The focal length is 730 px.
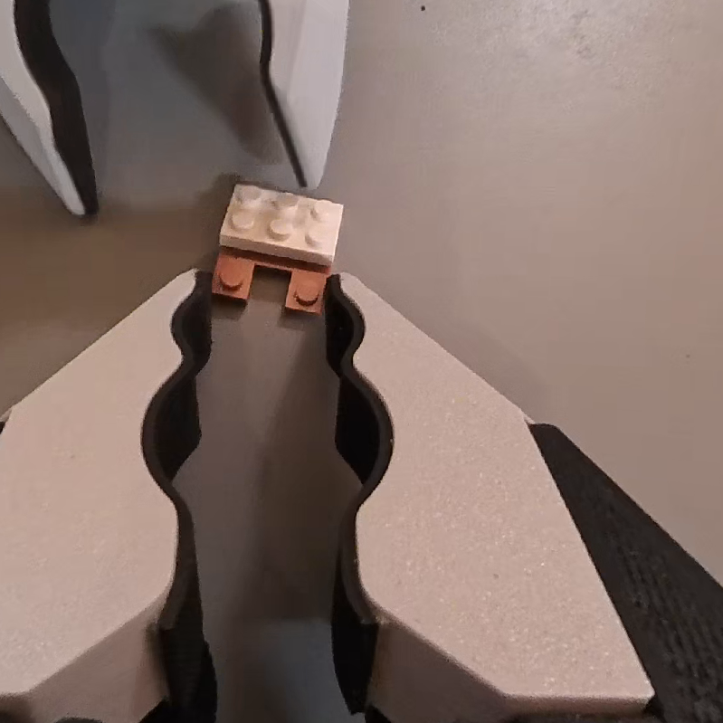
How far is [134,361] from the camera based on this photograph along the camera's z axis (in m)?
0.104

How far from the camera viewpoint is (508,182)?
0.168m

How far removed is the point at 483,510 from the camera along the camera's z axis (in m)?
0.085

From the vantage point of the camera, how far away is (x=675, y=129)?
175mm

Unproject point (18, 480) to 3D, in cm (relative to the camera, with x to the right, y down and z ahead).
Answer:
(-4.1, 1.4, 8.2)

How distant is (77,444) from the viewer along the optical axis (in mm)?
88

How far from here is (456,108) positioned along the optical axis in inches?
6.75

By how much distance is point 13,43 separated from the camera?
122 mm

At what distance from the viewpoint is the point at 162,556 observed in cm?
7.5

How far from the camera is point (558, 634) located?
72 mm
